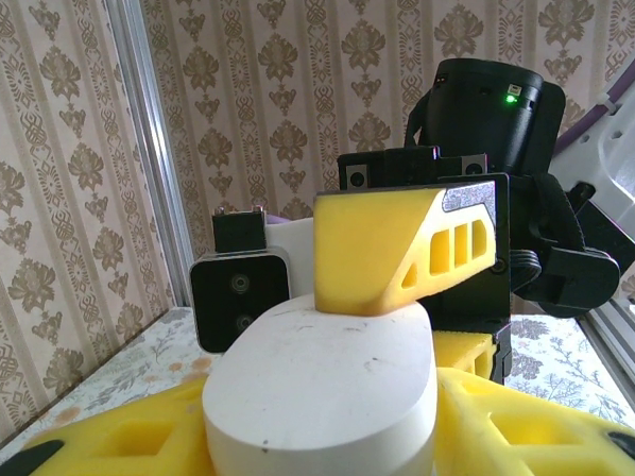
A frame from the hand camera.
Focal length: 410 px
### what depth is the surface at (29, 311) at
Around 55 cm.

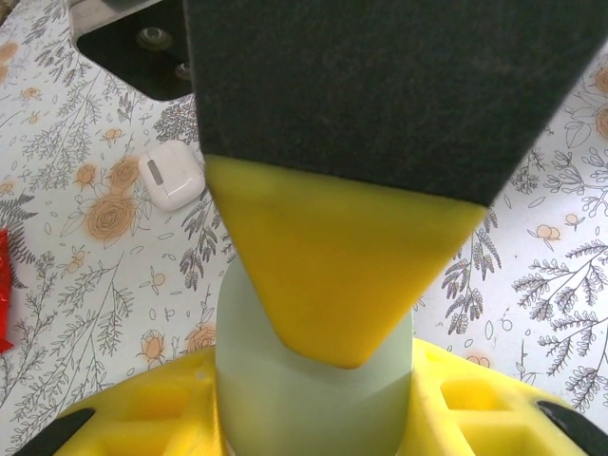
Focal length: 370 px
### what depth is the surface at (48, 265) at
Around 30 cm.

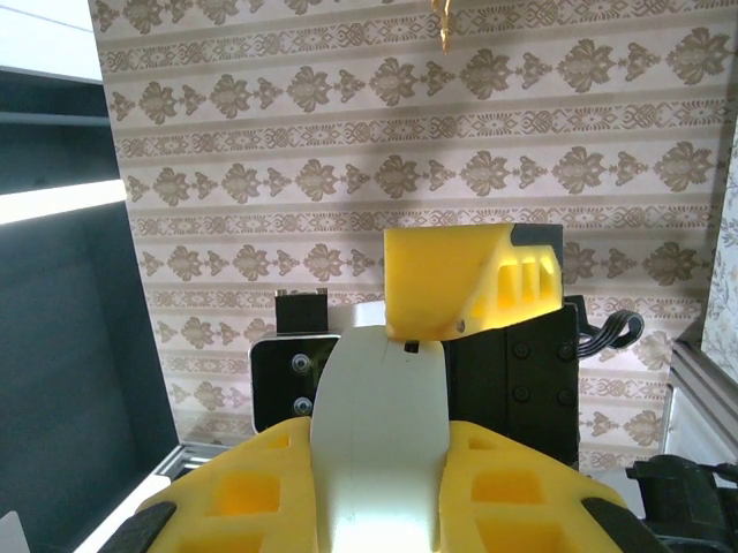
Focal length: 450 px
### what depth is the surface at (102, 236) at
Around 293 cm.

